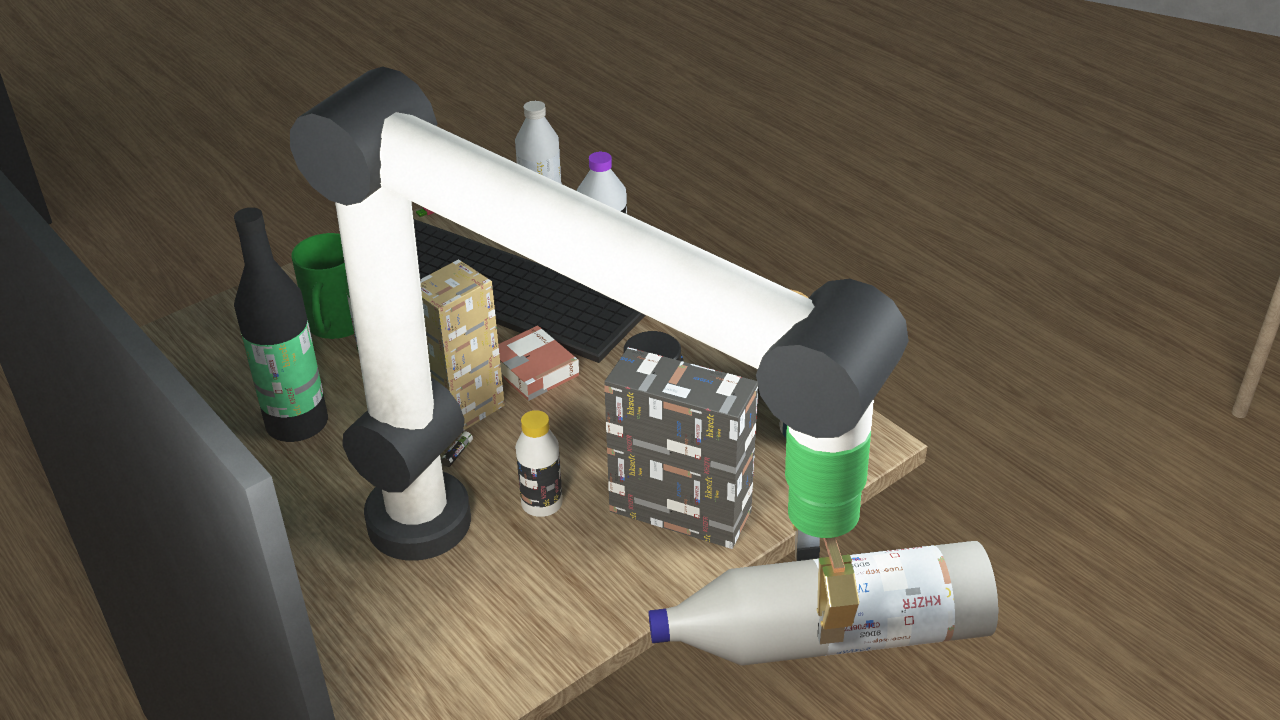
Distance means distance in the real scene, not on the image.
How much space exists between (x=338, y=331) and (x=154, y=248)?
5.308ft

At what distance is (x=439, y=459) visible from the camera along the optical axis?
1.461 metres

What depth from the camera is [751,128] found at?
3.588 metres

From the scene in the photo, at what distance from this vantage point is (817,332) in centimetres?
103.0

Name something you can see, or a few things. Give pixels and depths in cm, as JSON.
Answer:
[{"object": "bottle", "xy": [538, 466], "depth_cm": 148.7}]

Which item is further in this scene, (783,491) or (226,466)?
(783,491)

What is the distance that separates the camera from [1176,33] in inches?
156.36

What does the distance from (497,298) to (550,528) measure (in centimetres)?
41.5

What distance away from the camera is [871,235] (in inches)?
126.00

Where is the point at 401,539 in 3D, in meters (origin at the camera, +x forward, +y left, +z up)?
(1.467, 0.257, -0.193)

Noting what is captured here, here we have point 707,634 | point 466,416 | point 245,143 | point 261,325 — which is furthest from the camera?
point 245,143

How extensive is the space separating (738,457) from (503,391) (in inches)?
15.87

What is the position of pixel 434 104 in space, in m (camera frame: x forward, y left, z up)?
(3.710, 0.560, 0.696)

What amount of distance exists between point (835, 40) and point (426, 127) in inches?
117.74

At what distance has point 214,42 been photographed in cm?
401.3

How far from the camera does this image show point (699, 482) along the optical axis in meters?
1.450

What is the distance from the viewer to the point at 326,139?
1.158 metres

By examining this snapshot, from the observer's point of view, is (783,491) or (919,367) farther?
(919,367)
